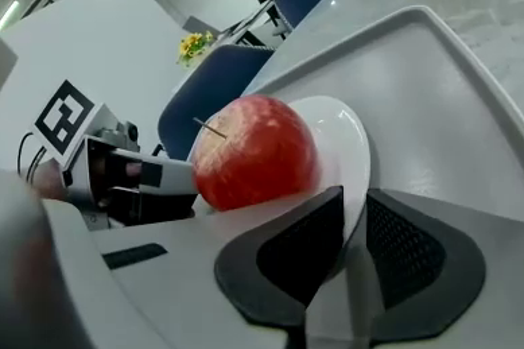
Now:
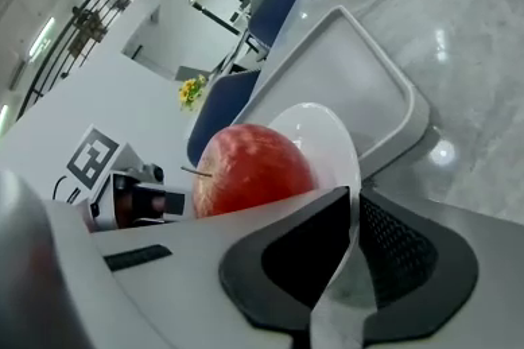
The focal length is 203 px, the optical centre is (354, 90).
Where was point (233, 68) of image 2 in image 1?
[246, 35]
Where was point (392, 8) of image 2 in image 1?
[505, 41]
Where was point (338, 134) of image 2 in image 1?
moved
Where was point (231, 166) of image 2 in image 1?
moved
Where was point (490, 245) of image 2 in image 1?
on the gripper
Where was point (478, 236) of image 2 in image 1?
on the gripper
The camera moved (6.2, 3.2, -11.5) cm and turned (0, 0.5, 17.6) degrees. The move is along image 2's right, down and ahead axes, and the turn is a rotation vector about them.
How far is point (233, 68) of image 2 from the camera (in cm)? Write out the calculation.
Same point in image 1: (246, 35)
Lens distortion: too large to triangulate
Estimated depth ≈ 113.7 cm
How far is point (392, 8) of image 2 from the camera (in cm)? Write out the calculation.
Same point in image 1: (505, 41)
Lens distortion: too large to triangulate
Estimated depth ≈ 27.3 cm
